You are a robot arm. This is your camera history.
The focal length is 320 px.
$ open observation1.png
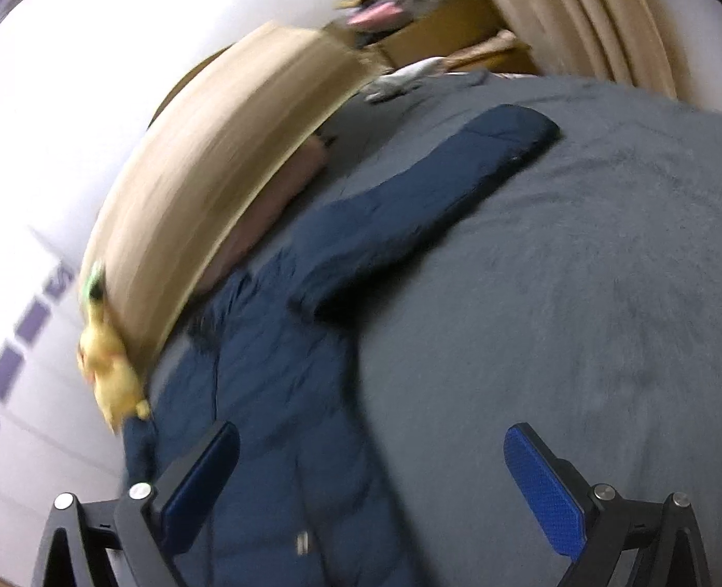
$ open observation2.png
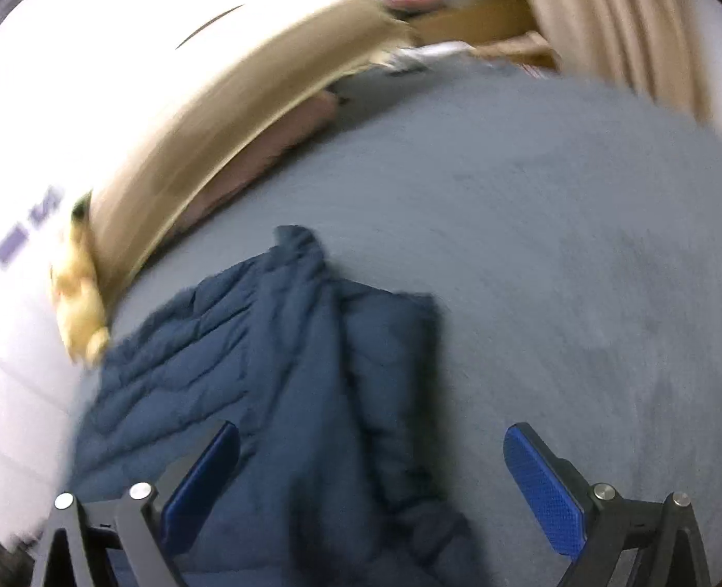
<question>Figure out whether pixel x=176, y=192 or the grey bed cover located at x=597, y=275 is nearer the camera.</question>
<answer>The grey bed cover located at x=597, y=275</answer>
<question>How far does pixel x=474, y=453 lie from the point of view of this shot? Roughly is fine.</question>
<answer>131 mm</answer>
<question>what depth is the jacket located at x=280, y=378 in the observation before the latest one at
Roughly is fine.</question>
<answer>350 mm</answer>
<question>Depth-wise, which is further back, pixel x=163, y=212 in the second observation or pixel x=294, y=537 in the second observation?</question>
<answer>Pixel x=163, y=212 in the second observation</answer>
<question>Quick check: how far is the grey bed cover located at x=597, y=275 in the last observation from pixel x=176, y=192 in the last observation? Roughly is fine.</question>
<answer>736 mm</answer>
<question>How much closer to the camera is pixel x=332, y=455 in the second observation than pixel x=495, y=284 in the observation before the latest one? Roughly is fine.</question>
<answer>155 mm</answer>
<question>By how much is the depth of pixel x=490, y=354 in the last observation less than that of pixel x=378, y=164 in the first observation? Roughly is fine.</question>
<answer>456 mm</answer>
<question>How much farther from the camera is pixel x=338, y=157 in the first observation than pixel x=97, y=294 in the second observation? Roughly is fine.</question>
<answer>250 mm</answer>
